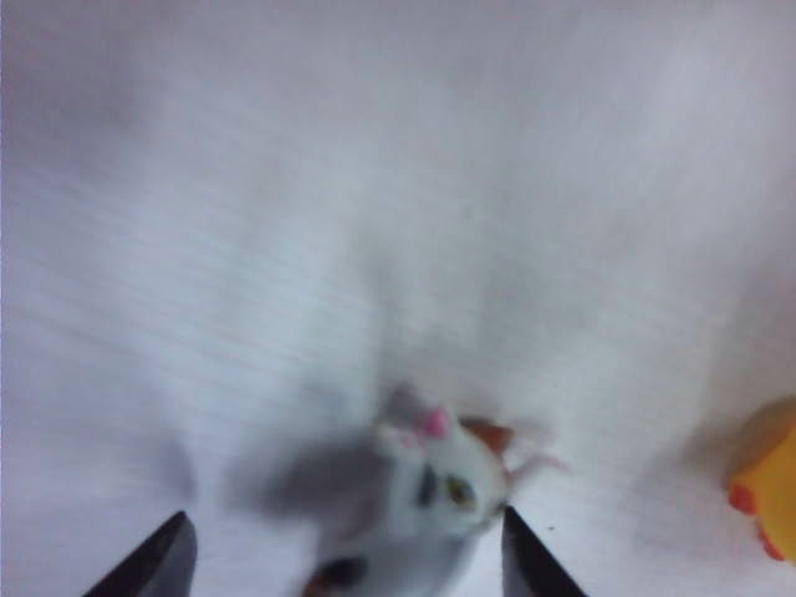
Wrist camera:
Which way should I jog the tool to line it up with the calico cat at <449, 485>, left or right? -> right
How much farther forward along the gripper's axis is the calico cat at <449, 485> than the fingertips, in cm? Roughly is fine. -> 1
